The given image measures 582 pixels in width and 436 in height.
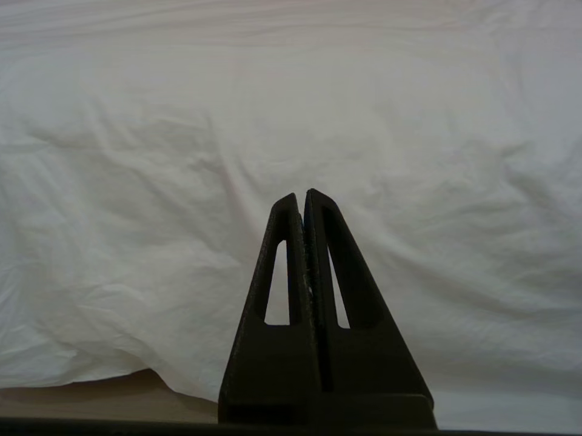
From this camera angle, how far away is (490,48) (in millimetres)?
499

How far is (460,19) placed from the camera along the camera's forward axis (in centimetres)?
61.3

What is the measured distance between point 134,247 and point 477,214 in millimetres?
375

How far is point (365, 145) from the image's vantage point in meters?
0.421

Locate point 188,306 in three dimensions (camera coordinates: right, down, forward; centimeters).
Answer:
(-12.1, 10.5, 46.1)

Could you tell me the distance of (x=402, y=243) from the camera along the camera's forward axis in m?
0.417

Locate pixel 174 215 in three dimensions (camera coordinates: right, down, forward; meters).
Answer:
(-0.131, -0.003, 0.439)

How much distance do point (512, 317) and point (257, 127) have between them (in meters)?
0.349

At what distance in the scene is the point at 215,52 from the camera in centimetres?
48.2

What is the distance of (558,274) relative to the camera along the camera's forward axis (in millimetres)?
426

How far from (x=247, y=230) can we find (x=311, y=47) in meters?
0.240

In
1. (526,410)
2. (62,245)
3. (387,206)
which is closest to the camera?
(387,206)

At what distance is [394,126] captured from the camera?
425 mm

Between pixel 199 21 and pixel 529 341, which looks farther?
pixel 199 21

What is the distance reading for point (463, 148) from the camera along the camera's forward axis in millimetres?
412

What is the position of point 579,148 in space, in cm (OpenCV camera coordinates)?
(28.2, -6.9, 40.3)

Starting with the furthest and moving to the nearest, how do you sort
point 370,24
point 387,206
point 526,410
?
point 370,24
point 526,410
point 387,206

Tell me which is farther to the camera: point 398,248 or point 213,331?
point 213,331

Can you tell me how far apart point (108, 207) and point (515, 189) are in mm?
435

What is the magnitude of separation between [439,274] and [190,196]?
0.281m

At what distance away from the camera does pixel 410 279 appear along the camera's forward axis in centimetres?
43.0

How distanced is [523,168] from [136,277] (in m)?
0.429
